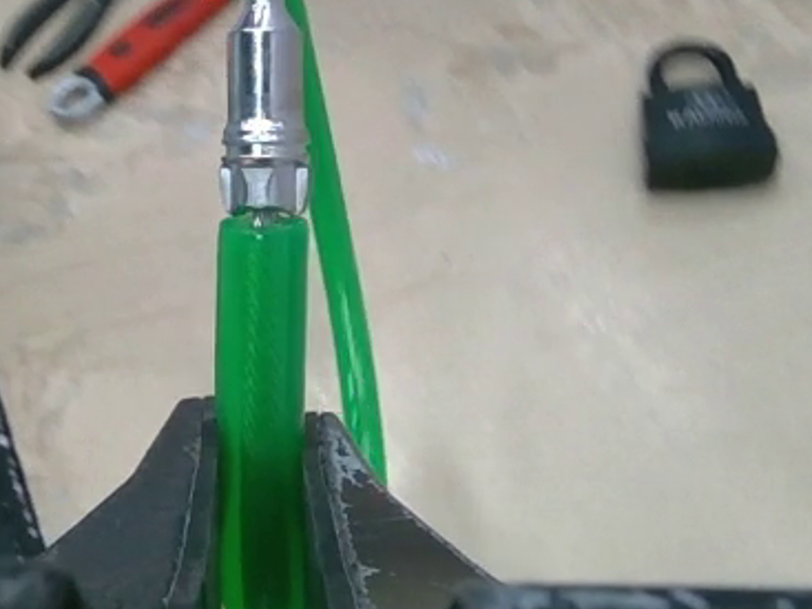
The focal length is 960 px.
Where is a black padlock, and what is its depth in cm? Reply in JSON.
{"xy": [709, 122], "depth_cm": 43.7}
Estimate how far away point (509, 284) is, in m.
0.444
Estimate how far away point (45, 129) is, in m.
0.571
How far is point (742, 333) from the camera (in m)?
0.407
